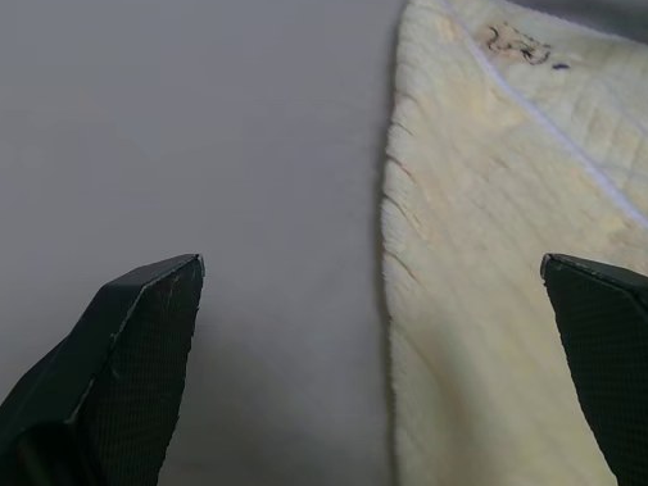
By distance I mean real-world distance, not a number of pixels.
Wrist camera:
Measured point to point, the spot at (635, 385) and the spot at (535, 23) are three hundred thirty-five millimetres apart.
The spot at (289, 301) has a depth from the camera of one hundred sixty millimetres.
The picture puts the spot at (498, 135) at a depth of two hundred forty-one millimetres.
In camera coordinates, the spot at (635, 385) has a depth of seventy-three millimetres.
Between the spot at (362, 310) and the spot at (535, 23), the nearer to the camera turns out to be the spot at (362, 310).
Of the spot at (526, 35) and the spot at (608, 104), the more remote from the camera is the spot at (526, 35).
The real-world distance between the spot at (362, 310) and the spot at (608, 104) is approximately two hundred fourteen millimetres.
